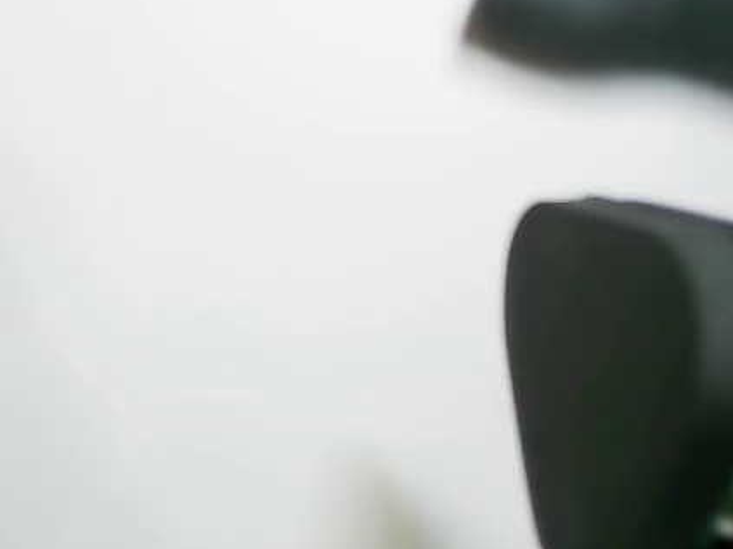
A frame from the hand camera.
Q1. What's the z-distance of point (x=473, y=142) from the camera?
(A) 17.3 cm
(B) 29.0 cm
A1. (A)

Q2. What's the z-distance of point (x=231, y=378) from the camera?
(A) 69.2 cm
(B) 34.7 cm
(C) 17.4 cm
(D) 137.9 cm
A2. (C)

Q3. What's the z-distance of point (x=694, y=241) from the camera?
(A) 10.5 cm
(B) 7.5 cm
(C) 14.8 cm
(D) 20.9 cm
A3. (B)

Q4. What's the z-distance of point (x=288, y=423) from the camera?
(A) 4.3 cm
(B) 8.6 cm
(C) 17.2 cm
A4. (C)

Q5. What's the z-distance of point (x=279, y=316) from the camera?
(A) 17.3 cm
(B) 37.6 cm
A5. (A)

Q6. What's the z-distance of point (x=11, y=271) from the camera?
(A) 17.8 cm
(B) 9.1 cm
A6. (A)

